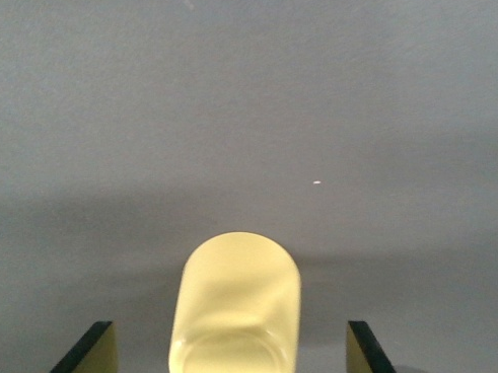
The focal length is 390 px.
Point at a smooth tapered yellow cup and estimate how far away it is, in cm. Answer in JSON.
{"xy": [233, 345], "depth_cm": 17.1}
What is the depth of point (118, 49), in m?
0.221
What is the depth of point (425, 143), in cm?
23.4
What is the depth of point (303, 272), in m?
0.255
